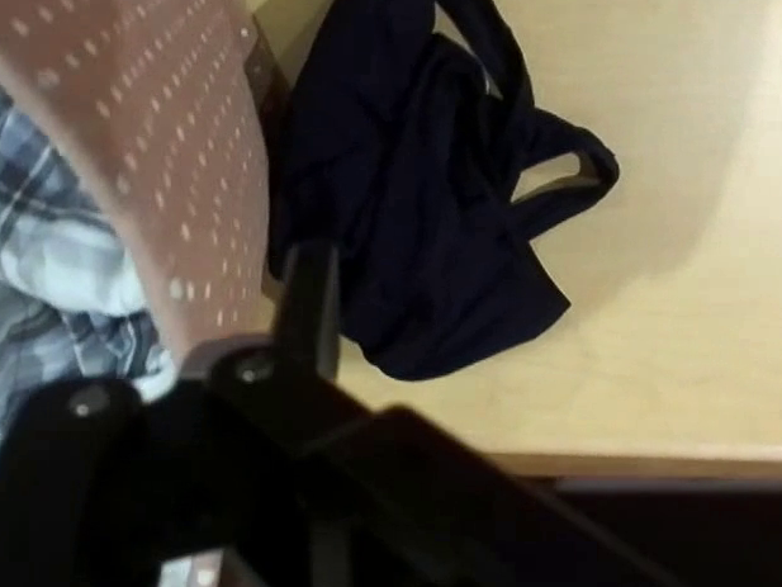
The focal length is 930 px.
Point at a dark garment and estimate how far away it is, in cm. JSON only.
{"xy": [406, 150], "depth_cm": 59.7}
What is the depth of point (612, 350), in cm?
77.0
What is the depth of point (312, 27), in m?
0.663
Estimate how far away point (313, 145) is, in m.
0.582
